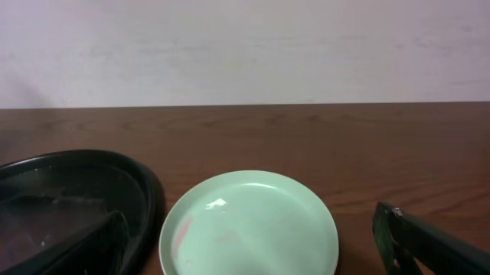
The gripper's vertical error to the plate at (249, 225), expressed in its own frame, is 14.6 centimeters down.
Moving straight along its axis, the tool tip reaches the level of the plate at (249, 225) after 15.1 centimeters.
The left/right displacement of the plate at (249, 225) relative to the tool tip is 0.7 centimeters right.
